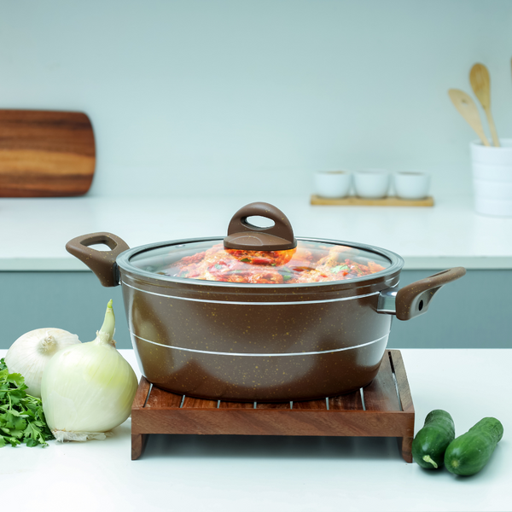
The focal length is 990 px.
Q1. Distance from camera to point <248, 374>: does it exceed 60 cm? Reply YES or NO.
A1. YES

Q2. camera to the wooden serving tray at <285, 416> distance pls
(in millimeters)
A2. The wooden serving tray at <285, 416> sits about 878 mm away.

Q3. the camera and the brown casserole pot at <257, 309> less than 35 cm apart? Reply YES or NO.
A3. NO

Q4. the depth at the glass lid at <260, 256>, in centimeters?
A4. About 93.3 cm.

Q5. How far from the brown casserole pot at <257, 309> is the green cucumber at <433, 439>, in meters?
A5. Roughly 0.190 m.

